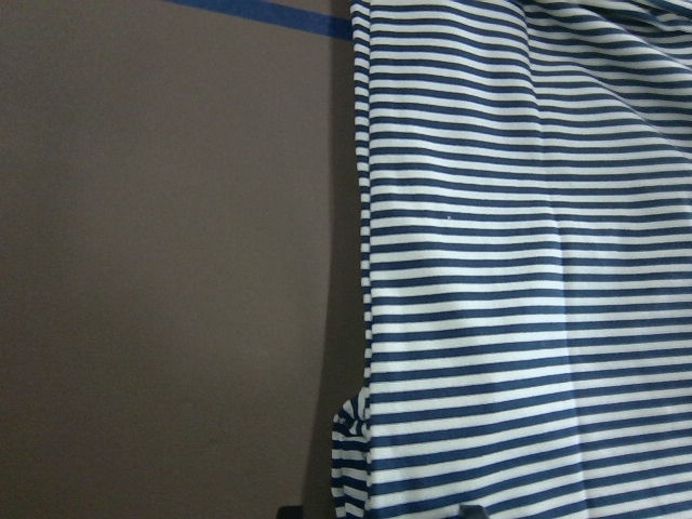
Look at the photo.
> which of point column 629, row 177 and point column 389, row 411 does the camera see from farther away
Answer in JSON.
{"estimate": "point column 629, row 177"}
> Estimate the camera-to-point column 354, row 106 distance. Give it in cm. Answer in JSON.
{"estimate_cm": 20.4}
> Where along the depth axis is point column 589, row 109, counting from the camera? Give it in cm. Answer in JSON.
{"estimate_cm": 22.3}
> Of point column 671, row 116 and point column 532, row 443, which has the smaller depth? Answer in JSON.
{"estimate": "point column 532, row 443"}
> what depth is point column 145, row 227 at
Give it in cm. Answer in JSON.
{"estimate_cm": 17.7}
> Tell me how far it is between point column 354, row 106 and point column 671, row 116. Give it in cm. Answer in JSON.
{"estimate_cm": 14.9}
